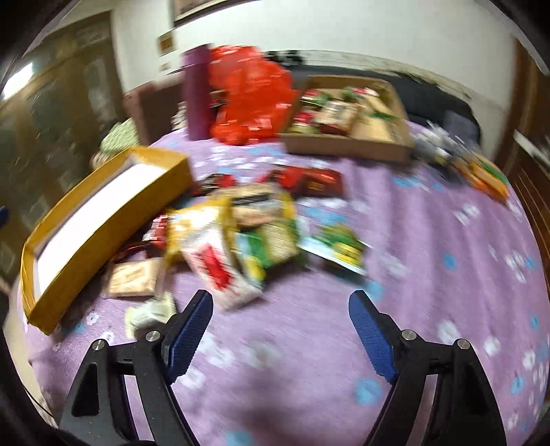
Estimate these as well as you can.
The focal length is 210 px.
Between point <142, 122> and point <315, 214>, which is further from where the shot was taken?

point <142, 122>

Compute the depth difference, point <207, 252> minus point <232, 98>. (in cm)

-16.5

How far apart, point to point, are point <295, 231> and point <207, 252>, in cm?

7.9

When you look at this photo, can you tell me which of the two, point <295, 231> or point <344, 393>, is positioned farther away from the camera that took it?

point <295, 231>

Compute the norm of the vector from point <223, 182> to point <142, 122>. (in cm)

125.1

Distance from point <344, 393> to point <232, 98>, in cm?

45.1

